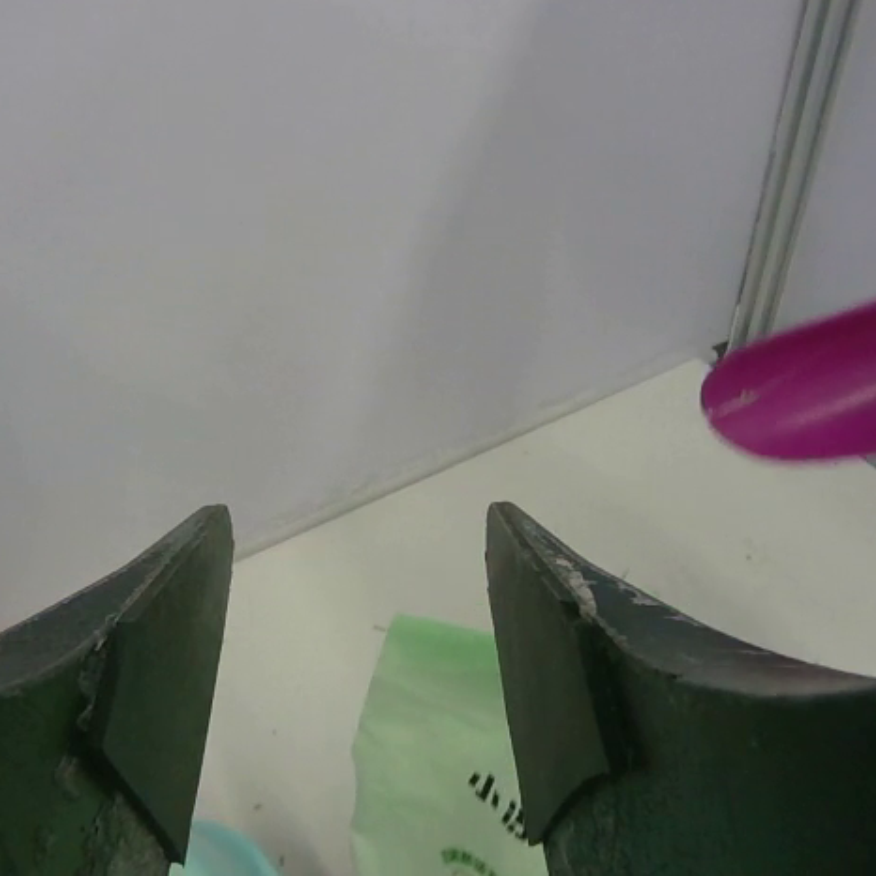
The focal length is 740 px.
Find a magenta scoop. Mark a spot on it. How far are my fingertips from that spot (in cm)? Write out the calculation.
Where the fingertips would meet: at (355, 518), depth ≈ 14.9 cm
Magenta scoop: at (858, 382), depth ≈ 27.0 cm
Forward = object depth − fingertip depth = 27.0 − 14.9 = 12.1 cm
Right of the fingertips ≈ 18.5 cm
Down from the fingertips ≈ -3.4 cm
Straight-line distance = √(forward² + right² + down²) = √(12.1² + 18.5² + (-3.4)²) = 22.4 cm
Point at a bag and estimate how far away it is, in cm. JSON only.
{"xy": [437, 786], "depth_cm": 26.6}
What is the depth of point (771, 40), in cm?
65.8
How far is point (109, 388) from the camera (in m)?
0.553
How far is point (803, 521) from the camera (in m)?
0.662
